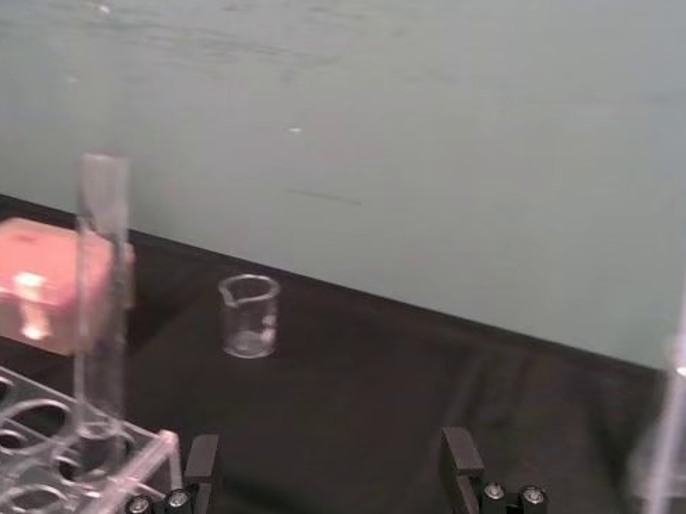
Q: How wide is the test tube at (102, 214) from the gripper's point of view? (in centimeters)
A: 1.7
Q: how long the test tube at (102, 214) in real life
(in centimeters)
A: 11.1
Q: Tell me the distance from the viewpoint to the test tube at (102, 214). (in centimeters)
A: 20.0
